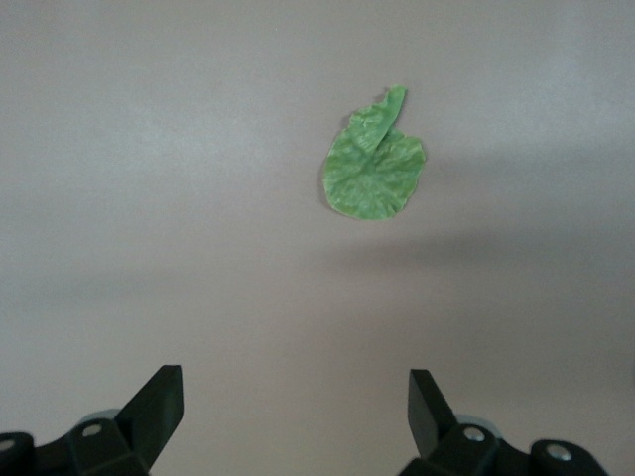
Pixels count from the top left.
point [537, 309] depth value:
47 centimeters
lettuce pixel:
[373, 171]
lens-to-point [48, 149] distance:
43 centimeters
